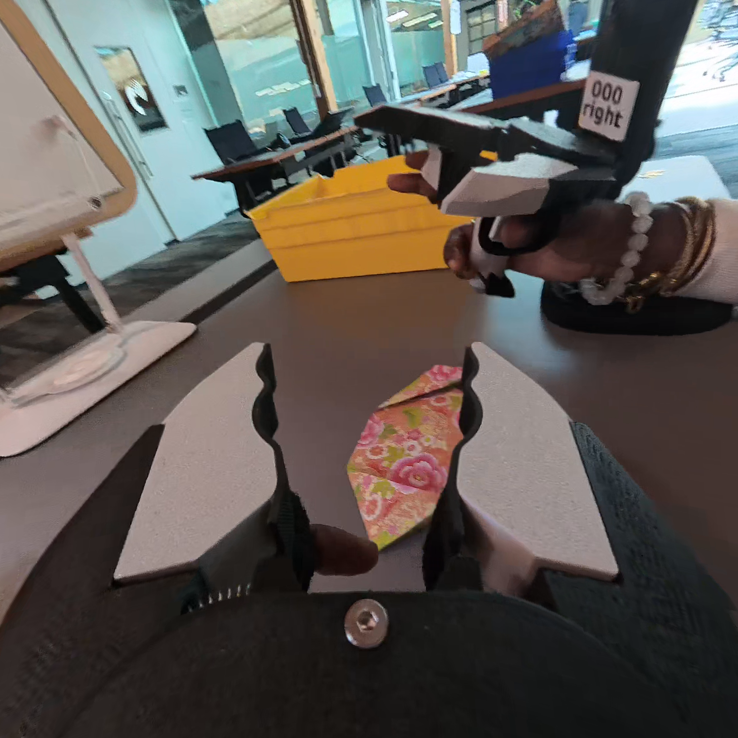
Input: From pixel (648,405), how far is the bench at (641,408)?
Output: 5 mm.
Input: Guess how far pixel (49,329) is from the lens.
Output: 3111 mm.
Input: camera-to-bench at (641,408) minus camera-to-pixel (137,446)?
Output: 129 mm.
